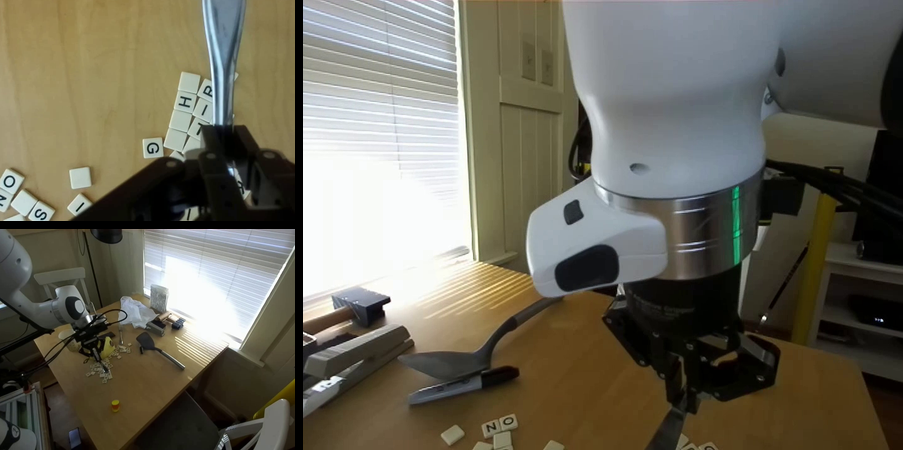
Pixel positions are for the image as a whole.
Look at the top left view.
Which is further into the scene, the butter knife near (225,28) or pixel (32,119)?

pixel (32,119)

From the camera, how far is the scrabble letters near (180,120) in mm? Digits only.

270

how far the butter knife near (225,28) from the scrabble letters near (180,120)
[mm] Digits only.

137

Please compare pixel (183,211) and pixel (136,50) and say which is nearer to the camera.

pixel (183,211)

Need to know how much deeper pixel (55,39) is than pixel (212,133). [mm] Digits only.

139

